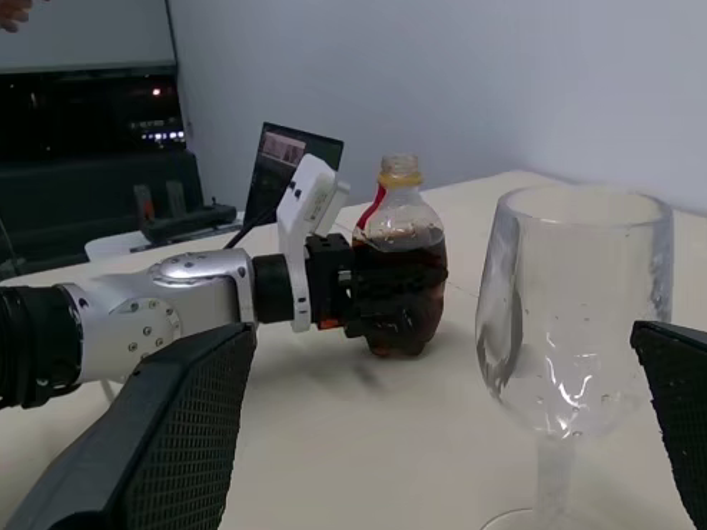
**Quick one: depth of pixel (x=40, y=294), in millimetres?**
324 mm, roughly.

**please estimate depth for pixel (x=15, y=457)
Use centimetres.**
About 35.3 cm from the camera.

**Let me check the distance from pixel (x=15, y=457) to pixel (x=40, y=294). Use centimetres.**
Approximately 11.1 cm.

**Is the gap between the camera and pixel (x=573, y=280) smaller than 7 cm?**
no

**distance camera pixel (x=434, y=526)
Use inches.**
Depth: 11.2 in.

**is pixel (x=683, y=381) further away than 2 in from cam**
yes

